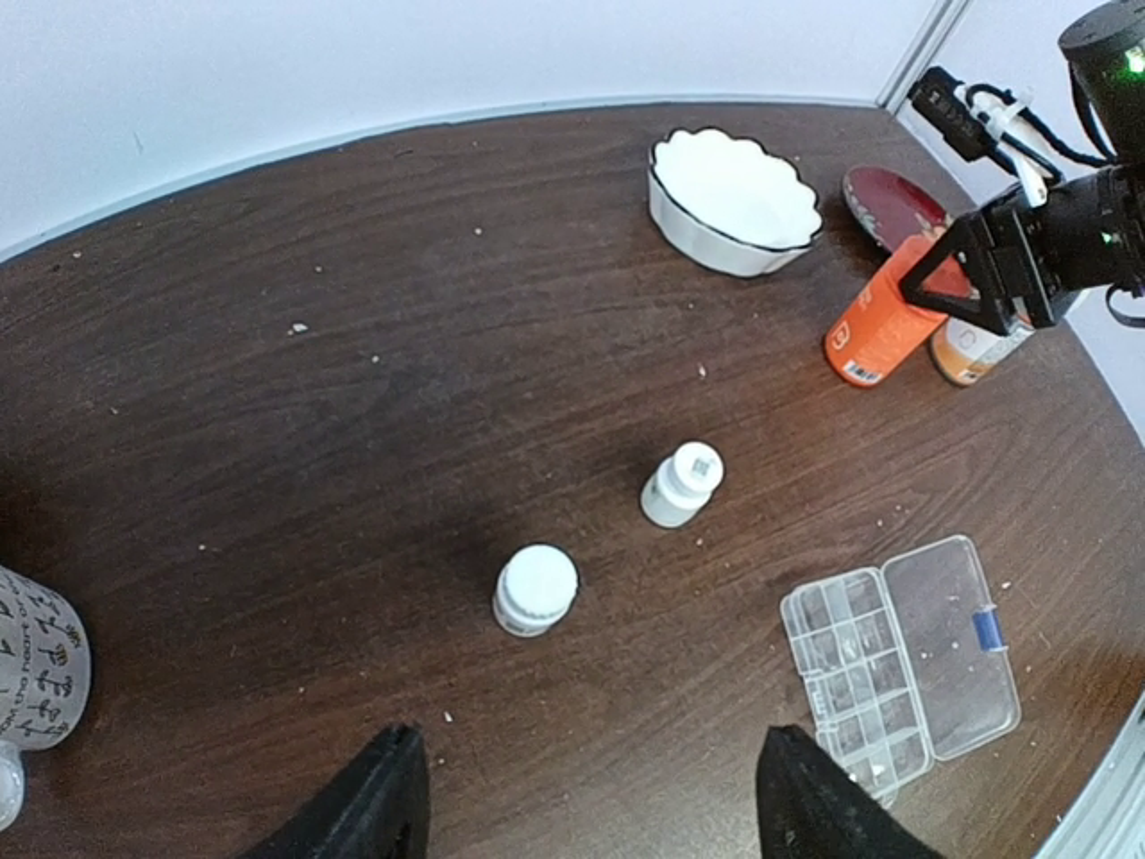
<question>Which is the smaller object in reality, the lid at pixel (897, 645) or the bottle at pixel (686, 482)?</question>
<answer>bottle</answer>
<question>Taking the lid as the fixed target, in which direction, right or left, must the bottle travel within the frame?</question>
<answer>right</answer>
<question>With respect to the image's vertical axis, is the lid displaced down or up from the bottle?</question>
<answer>down</answer>
